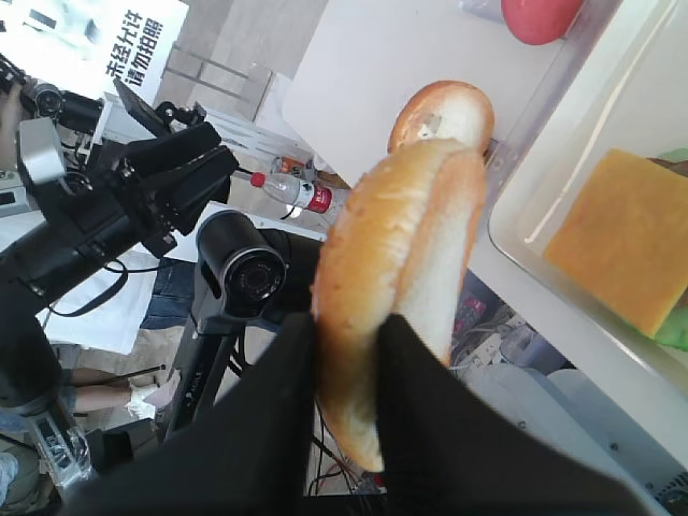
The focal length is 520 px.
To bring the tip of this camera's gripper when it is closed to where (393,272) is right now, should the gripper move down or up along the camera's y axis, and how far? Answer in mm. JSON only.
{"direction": "up", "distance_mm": 18}

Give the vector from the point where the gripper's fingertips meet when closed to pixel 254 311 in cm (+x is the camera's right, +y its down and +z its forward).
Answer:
(-8.6, 4.0, 36.5)

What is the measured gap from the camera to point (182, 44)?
9.349 feet

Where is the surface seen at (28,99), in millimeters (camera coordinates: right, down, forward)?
(-802, -356, 1332)

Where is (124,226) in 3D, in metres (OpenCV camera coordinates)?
(-0.172, -0.011, 0.407)

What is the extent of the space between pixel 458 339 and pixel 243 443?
3.932ft

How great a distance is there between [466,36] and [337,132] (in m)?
0.208

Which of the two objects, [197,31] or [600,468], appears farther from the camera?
[197,31]

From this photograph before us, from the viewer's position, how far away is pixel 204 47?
2.914 metres

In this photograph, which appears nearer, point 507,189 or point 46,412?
point 507,189

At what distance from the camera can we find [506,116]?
0.458m

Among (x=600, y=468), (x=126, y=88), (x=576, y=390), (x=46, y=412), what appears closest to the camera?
(x=46, y=412)

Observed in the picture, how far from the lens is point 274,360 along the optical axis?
9.5 cm

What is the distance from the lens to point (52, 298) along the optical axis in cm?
42.2

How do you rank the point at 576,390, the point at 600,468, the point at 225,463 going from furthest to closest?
the point at 576,390 → the point at 600,468 → the point at 225,463

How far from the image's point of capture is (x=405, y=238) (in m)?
0.118

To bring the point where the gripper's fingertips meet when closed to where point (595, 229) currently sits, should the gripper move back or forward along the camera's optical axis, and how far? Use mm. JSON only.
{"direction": "forward", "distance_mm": 203}

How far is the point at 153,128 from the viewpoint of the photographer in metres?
1.128

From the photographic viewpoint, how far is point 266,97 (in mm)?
2830

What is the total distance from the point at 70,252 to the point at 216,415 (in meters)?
0.381

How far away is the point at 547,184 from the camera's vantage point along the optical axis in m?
0.420

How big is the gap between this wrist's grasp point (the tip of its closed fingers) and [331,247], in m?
0.024

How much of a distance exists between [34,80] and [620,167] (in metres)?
1.479

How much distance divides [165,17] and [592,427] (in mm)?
2659

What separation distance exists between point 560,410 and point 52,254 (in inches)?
21.16

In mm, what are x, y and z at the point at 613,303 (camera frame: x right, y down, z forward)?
(154, 36, 306)
